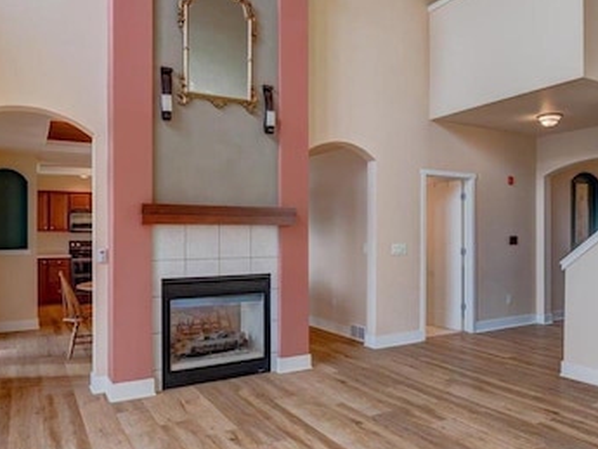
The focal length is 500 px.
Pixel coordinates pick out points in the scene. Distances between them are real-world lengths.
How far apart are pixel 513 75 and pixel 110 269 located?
419 centimetres

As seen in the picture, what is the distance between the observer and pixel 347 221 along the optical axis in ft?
21.1

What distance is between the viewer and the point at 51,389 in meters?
4.42

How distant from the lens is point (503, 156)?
676cm

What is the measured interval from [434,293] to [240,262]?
3.45 m

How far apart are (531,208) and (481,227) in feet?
3.53

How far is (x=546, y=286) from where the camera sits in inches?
281

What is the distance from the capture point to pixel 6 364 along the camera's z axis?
5212 mm

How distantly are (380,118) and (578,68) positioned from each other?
211 centimetres

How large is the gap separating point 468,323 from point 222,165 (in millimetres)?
3931

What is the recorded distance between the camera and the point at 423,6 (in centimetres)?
615

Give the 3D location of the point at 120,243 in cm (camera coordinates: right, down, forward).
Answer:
(-144, 15, 417)

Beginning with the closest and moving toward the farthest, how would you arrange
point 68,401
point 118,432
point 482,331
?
point 118,432 < point 68,401 < point 482,331

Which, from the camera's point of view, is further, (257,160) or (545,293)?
(545,293)

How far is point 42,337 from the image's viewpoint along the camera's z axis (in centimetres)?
657

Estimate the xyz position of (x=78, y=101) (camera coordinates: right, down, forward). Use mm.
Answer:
(-1794, -1009, 4227)

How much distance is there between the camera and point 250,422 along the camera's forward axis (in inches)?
142

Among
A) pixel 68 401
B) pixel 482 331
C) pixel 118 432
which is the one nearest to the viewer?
pixel 118 432

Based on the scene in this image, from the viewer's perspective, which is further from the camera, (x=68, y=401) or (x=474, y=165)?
(x=474, y=165)

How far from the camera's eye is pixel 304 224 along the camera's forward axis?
16.5ft

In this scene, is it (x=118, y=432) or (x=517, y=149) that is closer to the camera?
(x=118, y=432)

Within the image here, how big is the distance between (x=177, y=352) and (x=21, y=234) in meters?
3.88

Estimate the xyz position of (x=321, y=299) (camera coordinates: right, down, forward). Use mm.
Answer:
(323, 1031, 6969)
